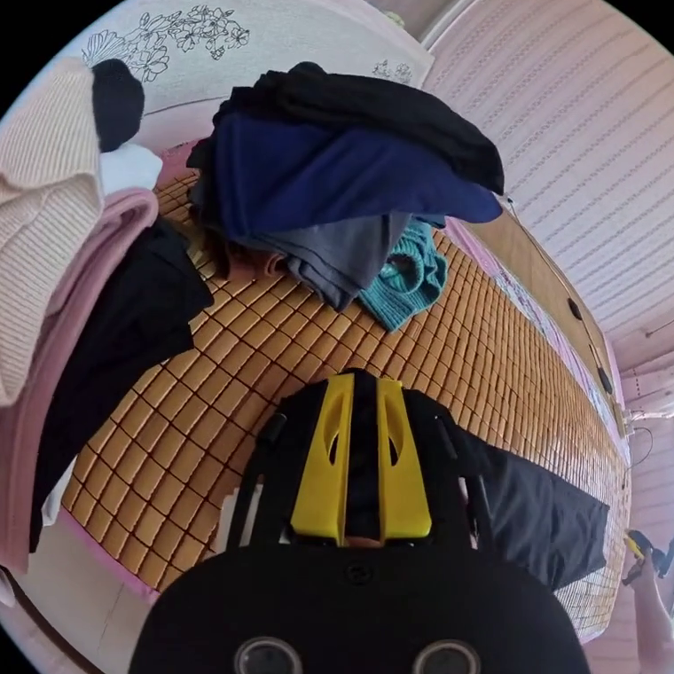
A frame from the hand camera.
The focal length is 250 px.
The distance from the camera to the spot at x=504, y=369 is 20 in.
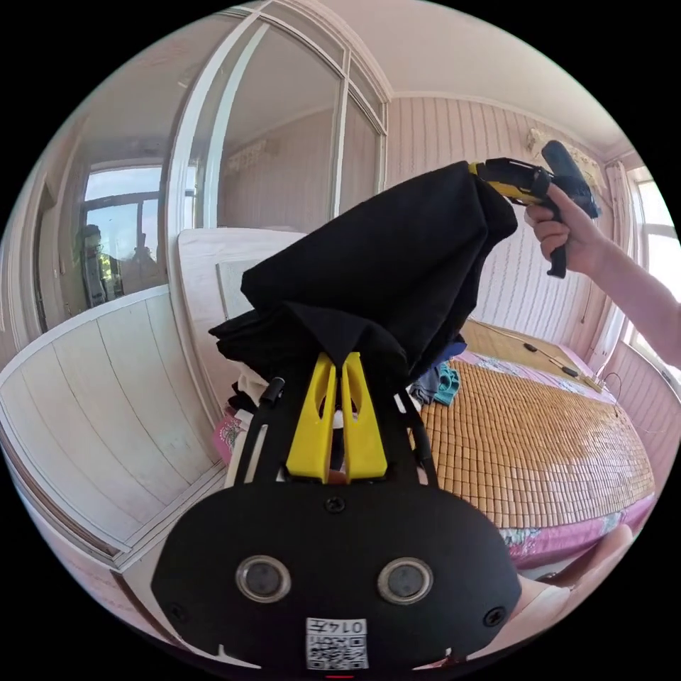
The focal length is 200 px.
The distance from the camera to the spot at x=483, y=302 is 79 in.
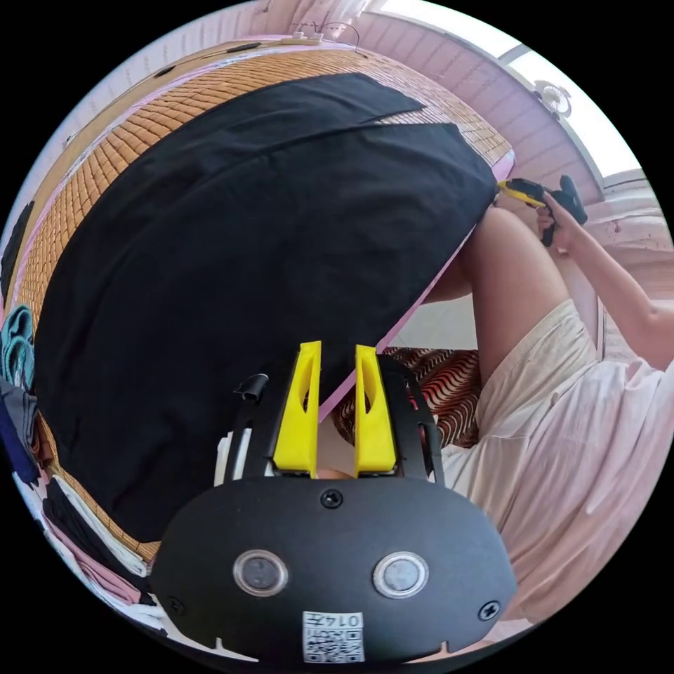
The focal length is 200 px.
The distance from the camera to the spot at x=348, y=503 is 2 in.
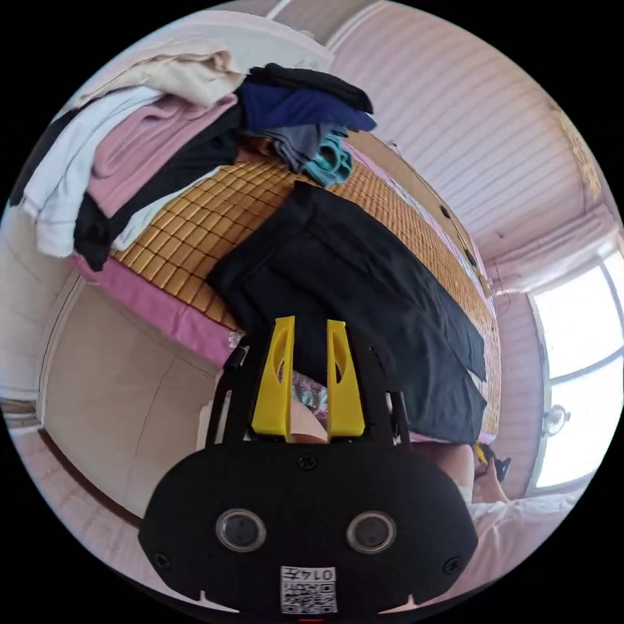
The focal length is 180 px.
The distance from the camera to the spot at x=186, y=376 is 25 in.
